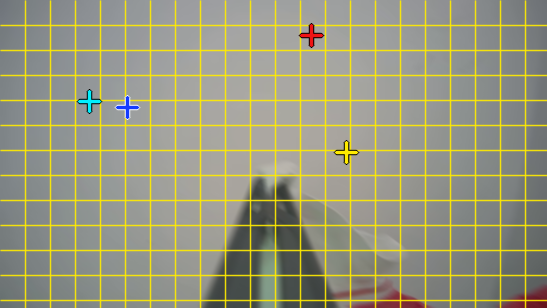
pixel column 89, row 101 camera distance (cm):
31.8
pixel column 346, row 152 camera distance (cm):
35.6
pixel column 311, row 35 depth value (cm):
31.7
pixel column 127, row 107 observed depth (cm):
32.0
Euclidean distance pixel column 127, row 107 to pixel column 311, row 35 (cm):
30.4
